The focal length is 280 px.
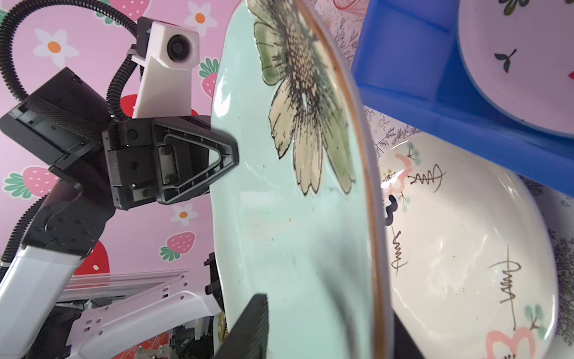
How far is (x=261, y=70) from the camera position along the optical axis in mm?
150

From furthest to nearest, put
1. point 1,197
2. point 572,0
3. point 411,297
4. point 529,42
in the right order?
point 1,197, point 411,297, point 529,42, point 572,0

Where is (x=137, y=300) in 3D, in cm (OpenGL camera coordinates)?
(-21.4, -16.1, -45.1)

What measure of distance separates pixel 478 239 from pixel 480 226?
0.033 ft

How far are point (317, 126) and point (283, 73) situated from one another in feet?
0.138

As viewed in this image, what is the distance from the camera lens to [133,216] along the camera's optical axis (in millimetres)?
714

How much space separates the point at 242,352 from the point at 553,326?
0.193 meters

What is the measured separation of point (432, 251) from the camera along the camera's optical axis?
0.256 meters

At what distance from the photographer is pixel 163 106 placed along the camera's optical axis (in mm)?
254

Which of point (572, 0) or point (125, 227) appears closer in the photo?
point (572, 0)

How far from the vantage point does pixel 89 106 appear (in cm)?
27.6

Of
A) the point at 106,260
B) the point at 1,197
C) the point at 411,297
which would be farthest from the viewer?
the point at 106,260

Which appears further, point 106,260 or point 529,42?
point 106,260

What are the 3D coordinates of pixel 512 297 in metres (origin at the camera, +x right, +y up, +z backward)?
(0.161, -0.078, -0.189)

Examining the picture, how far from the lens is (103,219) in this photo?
315mm

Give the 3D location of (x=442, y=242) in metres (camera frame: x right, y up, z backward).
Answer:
(0.143, -0.053, -0.246)

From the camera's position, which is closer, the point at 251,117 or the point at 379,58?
the point at 251,117

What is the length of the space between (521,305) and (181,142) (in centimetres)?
27.4

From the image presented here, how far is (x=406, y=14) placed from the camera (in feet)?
0.694

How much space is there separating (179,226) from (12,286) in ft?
1.411

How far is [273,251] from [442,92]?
0.685 feet

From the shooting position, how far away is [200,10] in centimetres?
57.3

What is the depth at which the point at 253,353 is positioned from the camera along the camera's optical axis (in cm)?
8.0
